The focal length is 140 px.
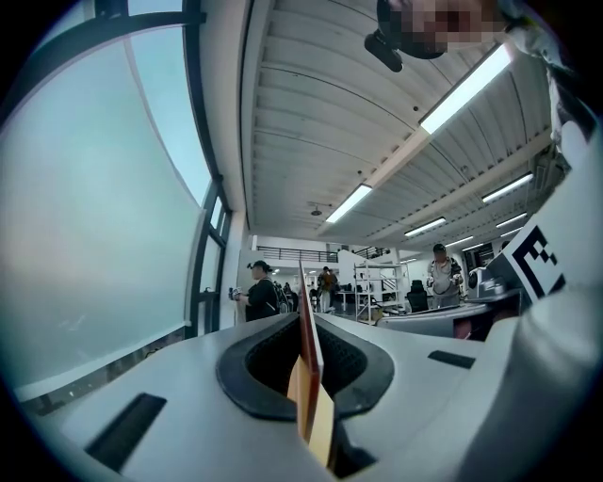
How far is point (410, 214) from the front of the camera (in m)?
2.939

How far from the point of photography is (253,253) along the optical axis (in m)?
2.372

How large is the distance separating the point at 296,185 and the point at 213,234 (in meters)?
1.494

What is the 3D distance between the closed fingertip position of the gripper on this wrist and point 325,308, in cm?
520.1

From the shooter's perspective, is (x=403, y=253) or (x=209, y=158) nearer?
(x=209, y=158)

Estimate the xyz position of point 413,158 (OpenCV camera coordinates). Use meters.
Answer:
(1.603, -1.219, 1.525)

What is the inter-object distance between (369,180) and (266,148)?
157.5cm

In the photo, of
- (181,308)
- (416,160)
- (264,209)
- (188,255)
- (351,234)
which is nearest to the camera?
(181,308)

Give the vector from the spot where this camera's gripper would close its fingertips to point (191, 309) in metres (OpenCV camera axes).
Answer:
(-1.057, 0.578, 1.011)

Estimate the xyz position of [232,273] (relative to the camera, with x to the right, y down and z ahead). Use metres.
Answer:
(-1.091, 0.470, 2.156)

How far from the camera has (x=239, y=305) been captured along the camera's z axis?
201.9 cm

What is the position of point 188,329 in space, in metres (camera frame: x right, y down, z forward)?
(-1.070, 0.819, 1.050)

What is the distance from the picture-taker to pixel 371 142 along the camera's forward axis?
141.7cm

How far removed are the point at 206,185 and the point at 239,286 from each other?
1545mm

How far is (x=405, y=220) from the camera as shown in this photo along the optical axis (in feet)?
10.333

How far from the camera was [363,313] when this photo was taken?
3.810 meters

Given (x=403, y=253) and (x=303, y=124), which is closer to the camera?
(x=303, y=124)

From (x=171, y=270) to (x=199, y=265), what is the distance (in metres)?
0.387

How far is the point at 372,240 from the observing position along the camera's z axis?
4.260 m

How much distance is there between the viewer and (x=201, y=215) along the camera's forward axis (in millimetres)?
1371

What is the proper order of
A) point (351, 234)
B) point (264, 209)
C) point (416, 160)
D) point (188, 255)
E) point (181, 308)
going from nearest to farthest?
point (181, 308) < point (188, 255) < point (416, 160) < point (264, 209) < point (351, 234)

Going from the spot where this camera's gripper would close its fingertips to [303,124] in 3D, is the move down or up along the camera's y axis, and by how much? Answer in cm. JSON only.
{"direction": "up", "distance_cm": 136.0}

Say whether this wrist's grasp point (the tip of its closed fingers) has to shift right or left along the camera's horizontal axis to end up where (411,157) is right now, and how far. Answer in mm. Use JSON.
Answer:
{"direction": "right", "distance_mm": 1336}

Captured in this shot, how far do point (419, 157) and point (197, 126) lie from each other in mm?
2683

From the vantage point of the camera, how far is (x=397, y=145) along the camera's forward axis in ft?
4.530

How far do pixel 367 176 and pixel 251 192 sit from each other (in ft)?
6.154

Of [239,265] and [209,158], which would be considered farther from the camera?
[239,265]
